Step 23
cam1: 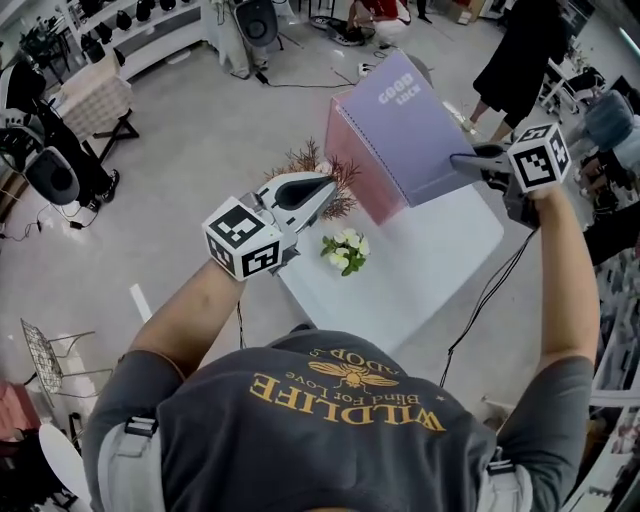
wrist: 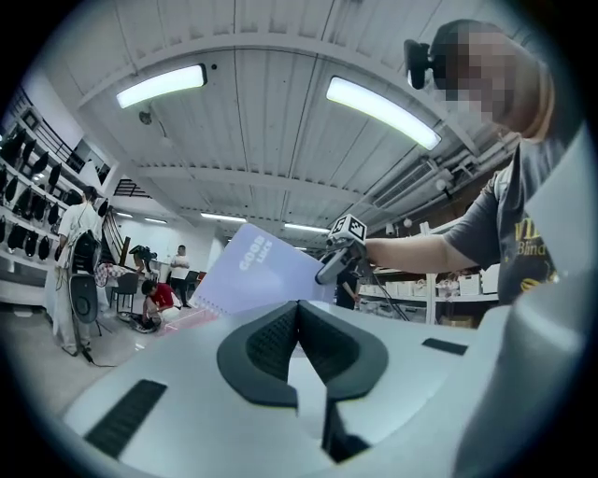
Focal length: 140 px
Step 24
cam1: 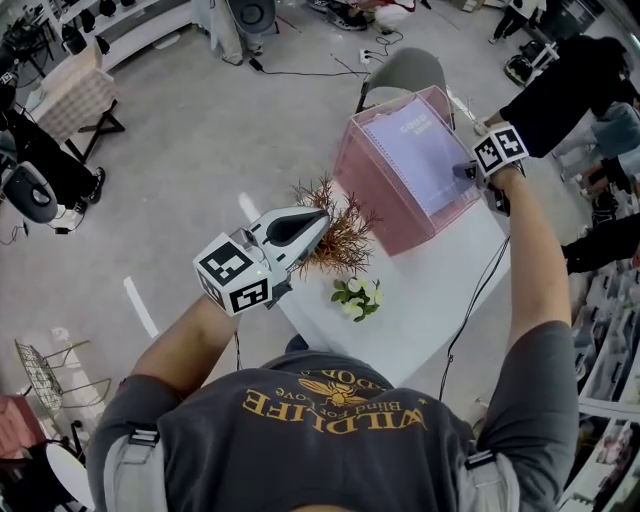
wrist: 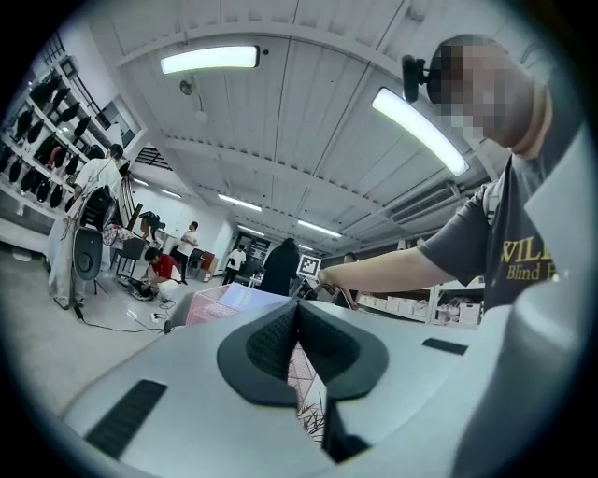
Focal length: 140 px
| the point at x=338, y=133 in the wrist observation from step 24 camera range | 149 cm |
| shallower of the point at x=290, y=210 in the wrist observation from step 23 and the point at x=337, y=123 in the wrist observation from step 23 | The point at x=337, y=123 in the wrist observation from step 23 |
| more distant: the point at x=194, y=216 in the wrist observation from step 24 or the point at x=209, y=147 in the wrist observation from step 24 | The point at x=194, y=216 in the wrist observation from step 24 |
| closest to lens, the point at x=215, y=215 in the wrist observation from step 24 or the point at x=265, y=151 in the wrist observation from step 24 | The point at x=265, y=151 in the wrist observation from step 24 |
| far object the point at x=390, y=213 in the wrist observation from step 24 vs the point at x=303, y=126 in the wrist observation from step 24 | The point at x=390, y=213 in the wrist observation from step 24 |
